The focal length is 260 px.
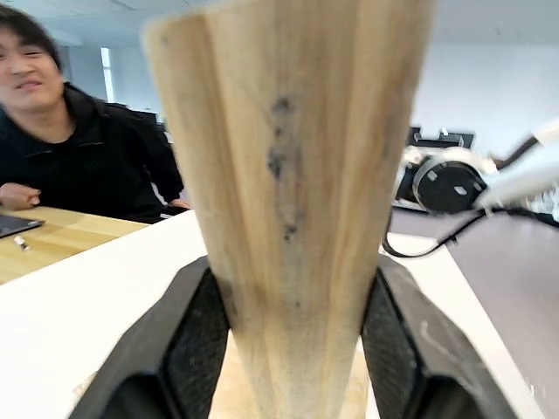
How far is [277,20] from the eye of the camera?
0.134ft

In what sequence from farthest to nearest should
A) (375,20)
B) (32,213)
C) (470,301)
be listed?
1. (32,213)
2. (470,301)
3. (375,20)

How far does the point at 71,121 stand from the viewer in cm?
76.5

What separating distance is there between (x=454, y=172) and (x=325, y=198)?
0.889 feet

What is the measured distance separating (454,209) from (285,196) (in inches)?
11.35

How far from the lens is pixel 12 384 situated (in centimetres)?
23.7

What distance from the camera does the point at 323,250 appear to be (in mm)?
61

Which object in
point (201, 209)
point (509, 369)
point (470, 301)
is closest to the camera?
point (201, 209)

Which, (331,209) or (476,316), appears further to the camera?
(476,316)

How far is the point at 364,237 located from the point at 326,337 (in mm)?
33

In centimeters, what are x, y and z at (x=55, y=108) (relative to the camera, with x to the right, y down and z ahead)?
(-64.1, -33.3, 72.8)

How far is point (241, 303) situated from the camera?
2.93 inches

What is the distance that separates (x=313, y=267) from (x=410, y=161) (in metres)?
0.269

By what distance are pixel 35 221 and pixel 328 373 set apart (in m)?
0.784

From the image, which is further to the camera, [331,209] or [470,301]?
[470,301]

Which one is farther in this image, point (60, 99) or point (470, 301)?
point (60, 99)

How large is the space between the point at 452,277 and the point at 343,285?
0.476 m

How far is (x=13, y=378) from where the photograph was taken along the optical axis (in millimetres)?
242

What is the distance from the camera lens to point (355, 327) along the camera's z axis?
0.079 meters

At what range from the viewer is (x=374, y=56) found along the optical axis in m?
0.045

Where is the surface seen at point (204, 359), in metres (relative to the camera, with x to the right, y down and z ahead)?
(-0.021, 0.033, 0.067)

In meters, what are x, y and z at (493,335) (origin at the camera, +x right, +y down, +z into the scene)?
(0.256, 0.132, 0.327)

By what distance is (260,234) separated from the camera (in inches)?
2.39
